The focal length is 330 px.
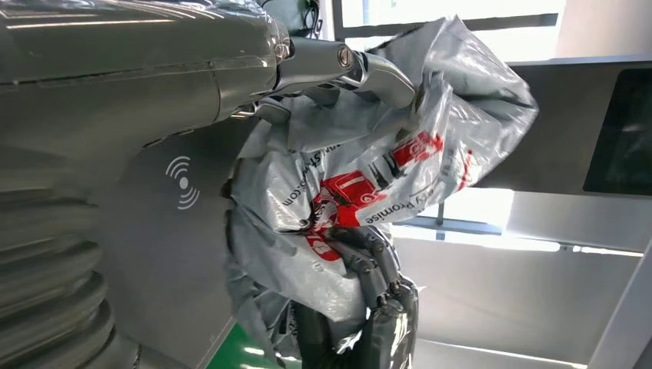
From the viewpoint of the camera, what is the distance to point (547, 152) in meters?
0.358

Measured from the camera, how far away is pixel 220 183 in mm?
385

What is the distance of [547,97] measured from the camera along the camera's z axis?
33.9cm

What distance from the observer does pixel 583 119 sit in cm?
33.6

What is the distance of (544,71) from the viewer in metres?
0.332

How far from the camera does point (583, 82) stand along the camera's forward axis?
1.064ft
